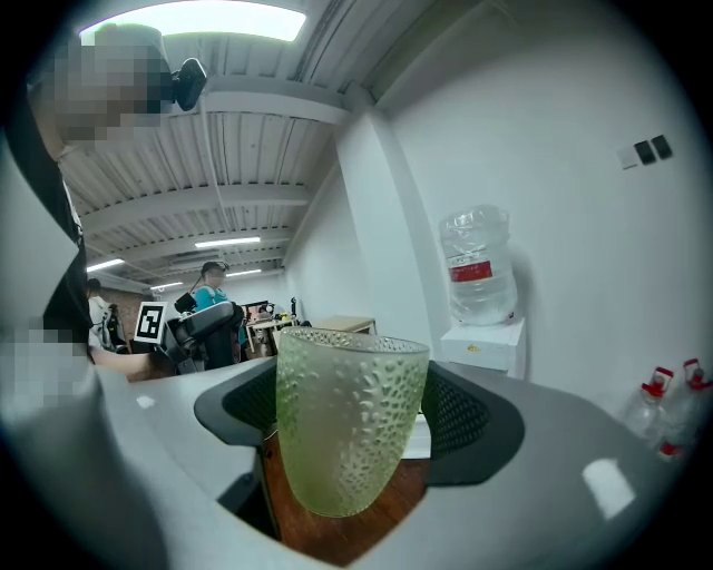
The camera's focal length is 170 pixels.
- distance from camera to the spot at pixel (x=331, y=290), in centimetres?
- 276.6 cm.
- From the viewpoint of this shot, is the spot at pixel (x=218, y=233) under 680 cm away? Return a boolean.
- True
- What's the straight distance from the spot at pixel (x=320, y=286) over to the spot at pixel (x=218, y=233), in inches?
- 115.4 in.
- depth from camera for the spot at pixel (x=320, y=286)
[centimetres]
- 316.6 cm.
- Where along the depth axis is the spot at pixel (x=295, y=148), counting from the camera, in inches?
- 72.5 in.
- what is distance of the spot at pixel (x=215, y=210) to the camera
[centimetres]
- 256.0 cm.
